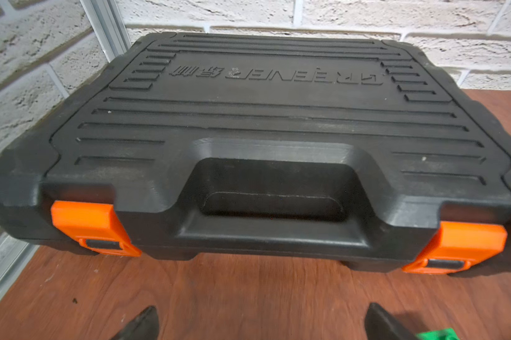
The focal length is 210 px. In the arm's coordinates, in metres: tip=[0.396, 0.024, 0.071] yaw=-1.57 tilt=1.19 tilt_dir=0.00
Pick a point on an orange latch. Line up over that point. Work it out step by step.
Orange latch: at (88, 222)
Going straight down, the gripper lands at: (264, 337)
Offset right in the picture ≈ -0.099 m
Offset up in the picture ≈ 0.041 m
Picture right, in the arm's axes = (cos(yaw), sin(yaw)) = (cos(-1.57), sin(-1.57)) = (0.001, -1.000)
Picture up, in the arm's axes = (-sin(yaw), cos(yaw)) = (1.000, 0.001)
Move = offset right * picture right + offset up * picture up = -0.099 * (0.001, -1.000) + 0.041 * (1.000, 0.001) = (0.041, 0.099) m
Target = tip + move = (0.396, 0.024) + (0.041, 0.099) = (0.437, 0.123) m
Distance to move = sqrt(0.041^2 + 0.099^2) = 0.107 m
Lined up before the move (within 0.02 m)? 0.107 >= 0.02, so no
